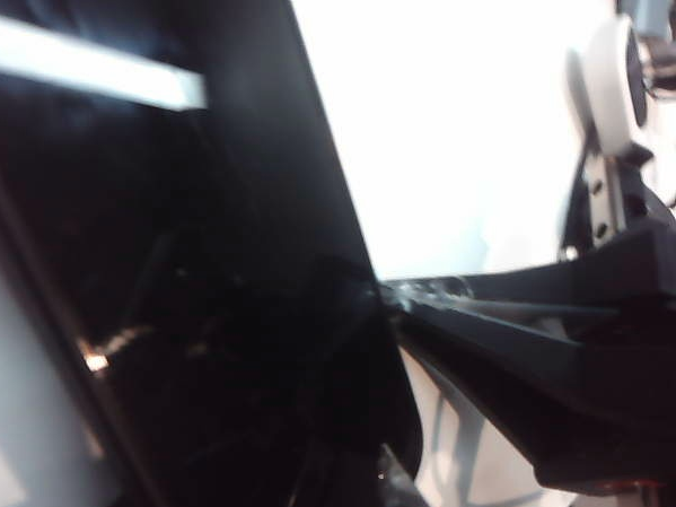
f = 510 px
How far do I need to slide sideways to line up with the phone seen at (213, 294)? Answer: left by 14 millimetres
Would the hand remain short of the phone seen at (213, 294) following a 60 millimetres forward move along its axis? Return a boolean. Answer: false
